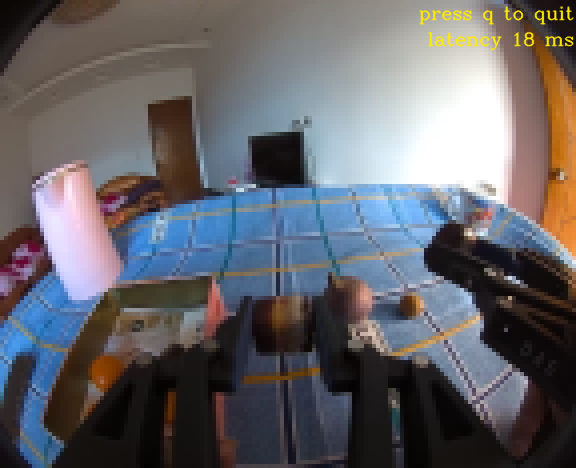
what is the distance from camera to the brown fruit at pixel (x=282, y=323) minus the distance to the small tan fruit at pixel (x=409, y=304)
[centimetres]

-8.1 cm

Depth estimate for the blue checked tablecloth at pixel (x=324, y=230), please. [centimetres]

36.9 cm

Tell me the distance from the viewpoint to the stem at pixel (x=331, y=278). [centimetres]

18.9 cm

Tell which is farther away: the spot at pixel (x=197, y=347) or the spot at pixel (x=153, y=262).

the spot at pixel (x=153, y=262)

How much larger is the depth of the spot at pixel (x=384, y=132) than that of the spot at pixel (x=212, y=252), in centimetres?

73.9 cm

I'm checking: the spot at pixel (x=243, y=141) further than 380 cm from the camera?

no

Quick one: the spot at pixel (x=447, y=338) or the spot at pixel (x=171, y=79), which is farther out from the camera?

the spot at pixel (x=171, y=79)

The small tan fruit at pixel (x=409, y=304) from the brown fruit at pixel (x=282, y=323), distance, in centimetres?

15.2 cm

